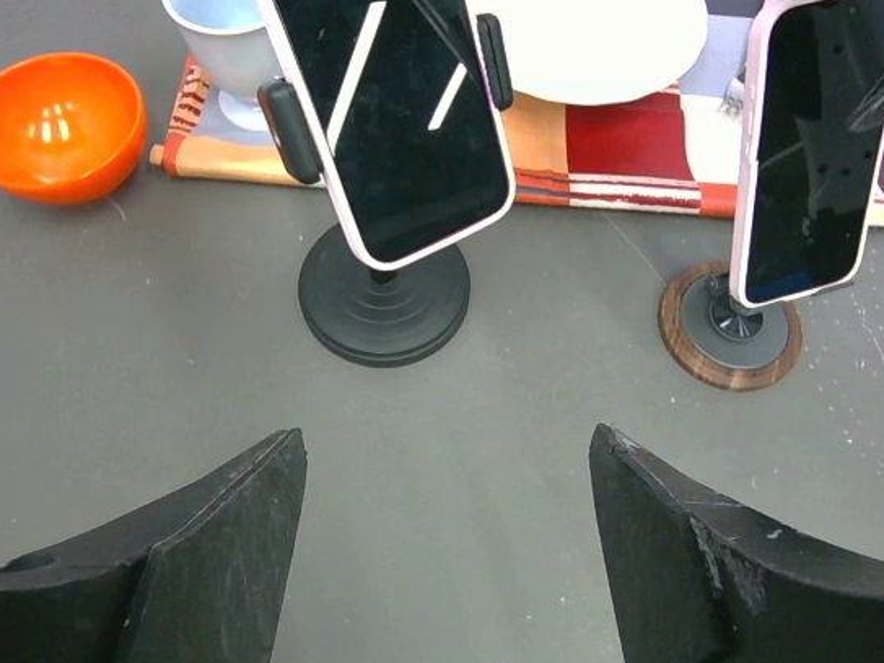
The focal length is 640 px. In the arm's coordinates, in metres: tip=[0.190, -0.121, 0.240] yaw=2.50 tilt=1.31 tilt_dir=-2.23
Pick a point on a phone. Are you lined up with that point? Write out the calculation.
Phone: at (380, 52)
Going straight down, the gripper lands at: (433, 569)
Gap right in the picture: about -0.022 m
Gap up in the picture: about 0.147 m
Picture right, in the arm's axes = (cos(yaw), sin(yaw)) = (cos(2.50), sin(2.50)) = (-0.801, 0.598)
Picture up, in the arm's axes = (-sin(yaw), cos(yaw)) = (-0.598, -0.801)
Move = gap right * picture right + gap up * picture up = -0.022 * (-0.801, 0.598) + 0.147 * (-0.598, -0.801) = (-0.070, -0.131) m
Goal = tip + move = (0.190, -0.121) + (-0.070, -0.131) = (0.120, -0.252) m
Distance to move = sqrt((-0.070)^2 + (-0.131)^2) = 0.149 m
Lined up (within 0.02 m)? 0.149 >= 0.02, so no
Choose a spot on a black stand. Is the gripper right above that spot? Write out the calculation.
Black stand: at (376, 320)
Going straight down, the gripper lands at: (433, 569)
Gap right in the picture: about -0.036 m
Gap up in the picture: about 0.147 m
Picture right, in the arm's axes = (cos(yaw), sin(yaw)) = (cos(2.50), sin(2.50)) = (-0.801, 0.598)
Picture up, in the arm's axes = (-sin(yaw), cos(yaw)) = (-0.598, -0.801)
Move = gap right * picture right + gap up * picture up = -0.036 * (-0.801, 0.598) + 0.147 * (-0.598, -0.801) = (-0.059, -0.139) m
Goal = tip + move = (0.190, -0.121) + (-0.059, -0.139) = (0.131, -0.260) m
Distance to move = sqrt((-0.059)^2 + (-0.139)^2) = 0.151 m
Lined up (within 0.02 m)? 0.151 >= 0.02, so no
